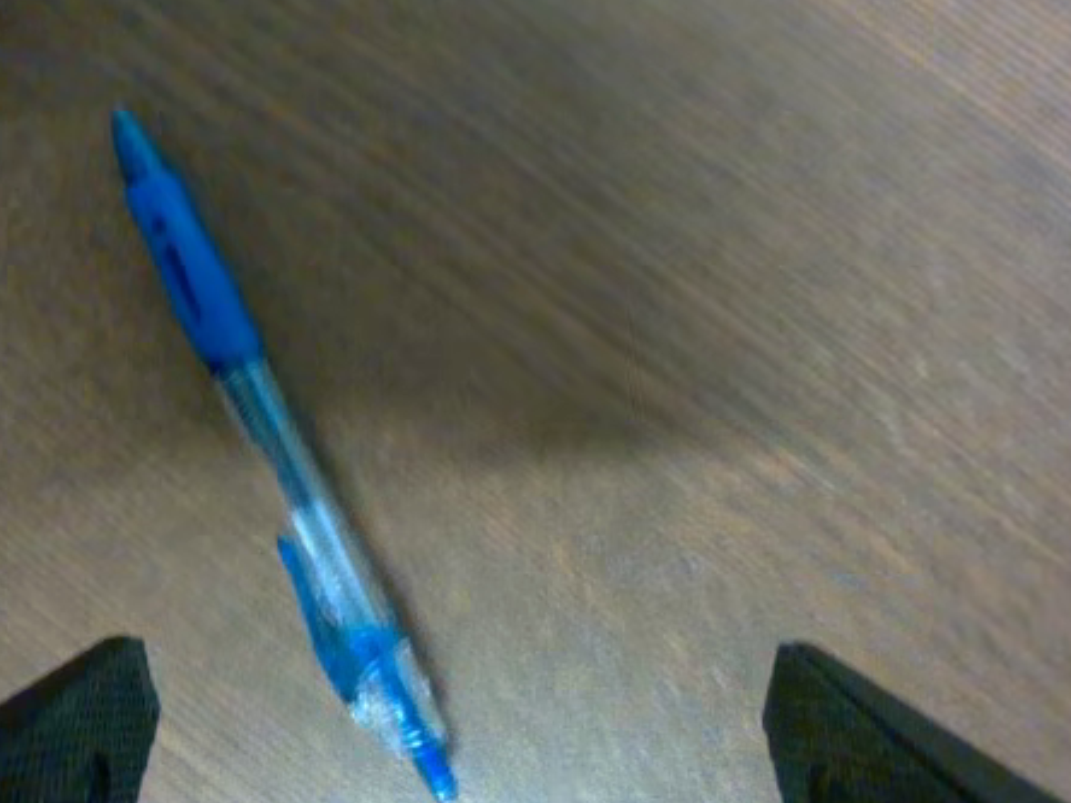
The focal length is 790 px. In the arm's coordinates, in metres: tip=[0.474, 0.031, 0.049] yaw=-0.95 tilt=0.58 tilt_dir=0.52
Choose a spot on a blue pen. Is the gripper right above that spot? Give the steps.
Blue pen: at (360, 642)
Spot straight below the gripper: (443, 611)
Offset right in the image ≈ -0.015 m
Offset up in the image ≈ -0.005 m
Image right, in the arm's axes = (cos(yaw), sin(yaw)) = (cos(-0.95), sin(-0.95)) = (0.582, -0.813)
Image up, in the arm's axes = (-sin(yaw), cos(yaw)) = (0.813, 0.582)
Move = offset right * image right + offset up * image up = -0.015 * (0.582, -0.813) + (-0.005) * (0.813, 0.582) = (-0.013, 0.009) m
Target = tip + move = (0.474, 0.031) + (-0.013, 0.009) = (0.461, 0.040) m
Length of the move = sqrt((-0.013)^2 + 0.009^2) = 0.016 m
Lined up (within 0.02 m)? 0.016 < 0.02, so yes
